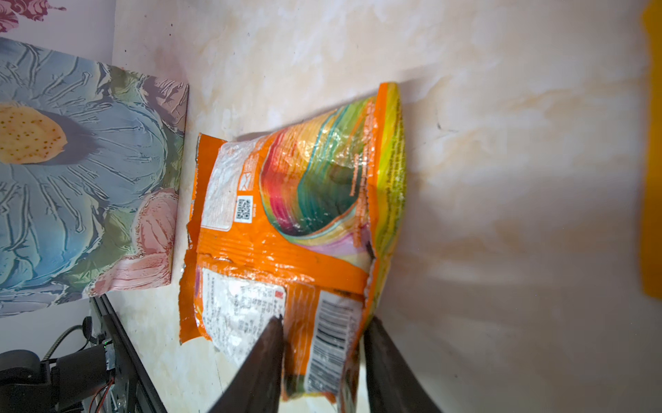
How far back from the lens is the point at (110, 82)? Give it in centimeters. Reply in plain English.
Seen from the camera, the point at (110, 82) lies at a depth of 19.6 centimeters.
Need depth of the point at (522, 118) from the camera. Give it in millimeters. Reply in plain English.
The point at (522, 118) has a depth from the camera of 77 millimeters.
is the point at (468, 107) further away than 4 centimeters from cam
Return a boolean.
true
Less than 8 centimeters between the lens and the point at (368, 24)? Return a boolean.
false
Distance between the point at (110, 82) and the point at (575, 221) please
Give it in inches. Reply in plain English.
distance from the point at (110, 82) to the point at (575, 221) is roughly 11.8 inches
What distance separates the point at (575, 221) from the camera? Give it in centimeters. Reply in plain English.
The distance between the lens and the point at (575, 221) is 6.8 centimeters.
